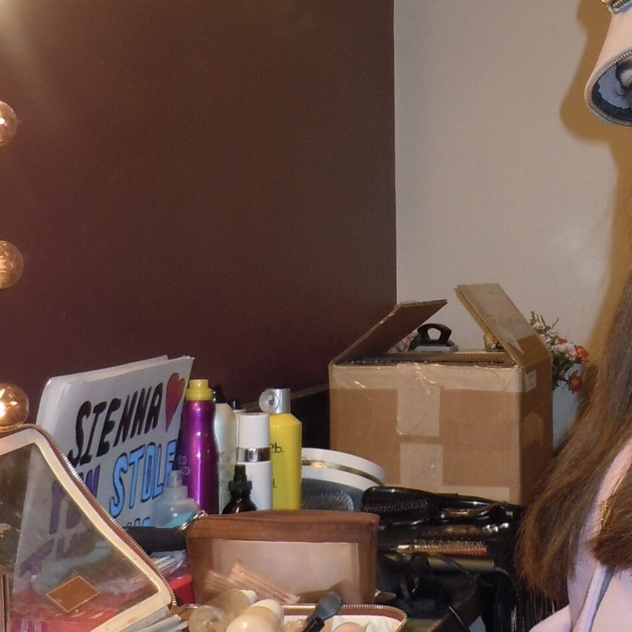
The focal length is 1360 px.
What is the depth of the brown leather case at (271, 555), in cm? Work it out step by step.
Opposite edges: (187, 554), (377, 557)
True span ≈ 20.4 cm
Span in pixels = √((377 - 187)² + (557 - 554)²) = 190 px
Distance from the camera = focal length × true span / span in pixels = 1360 × 20.4 / 190 = 146.0 cm
